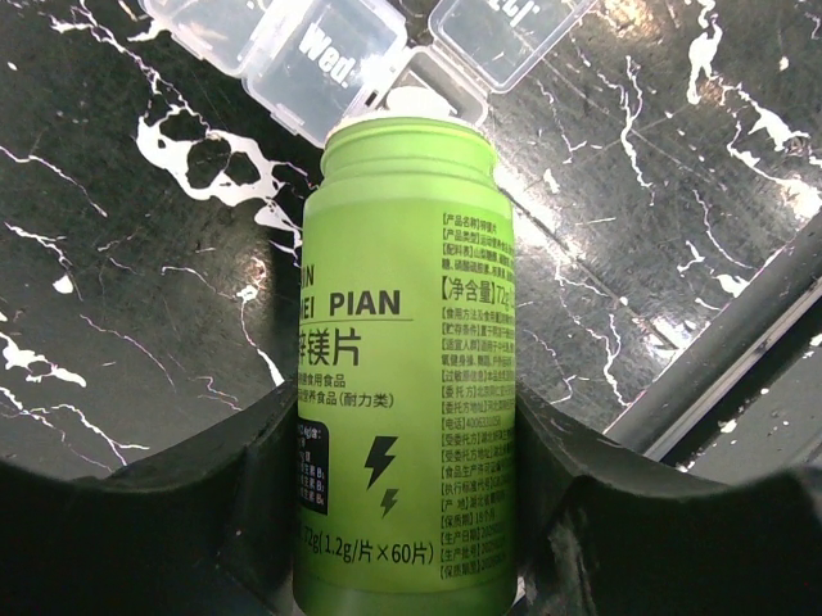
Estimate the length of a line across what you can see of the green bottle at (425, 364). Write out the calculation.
Real size ≈ 4.5 cm
Opposite edges: (299, 364), (514, 364)
Apparent size = 514 - 299 = 215 px
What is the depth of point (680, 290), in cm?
18.9
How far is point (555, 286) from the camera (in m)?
0.182
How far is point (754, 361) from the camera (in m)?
0.212
